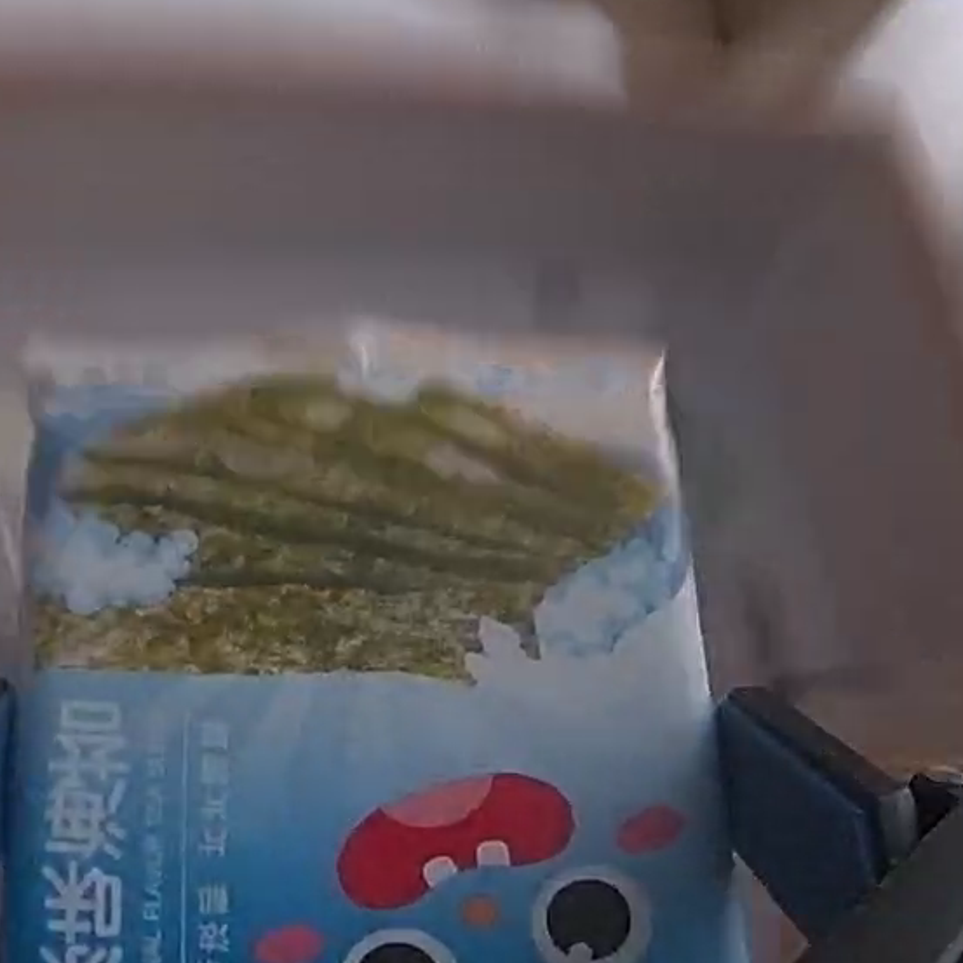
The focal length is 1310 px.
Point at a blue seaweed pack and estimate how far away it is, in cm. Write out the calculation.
Pixel: (366, 770)
Endpoints: (19, 716), (711, 700)
Apparent size = √((711 - 19)² + (716 - 700)²) = 692 px
Real size ≈ 7.4 cm
Distance from the camera = focal length × real size / apparent size = 1310 × 7.4 / 692 = 14.0 cm
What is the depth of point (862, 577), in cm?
23.9
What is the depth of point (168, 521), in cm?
14.0
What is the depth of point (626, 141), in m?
0.23
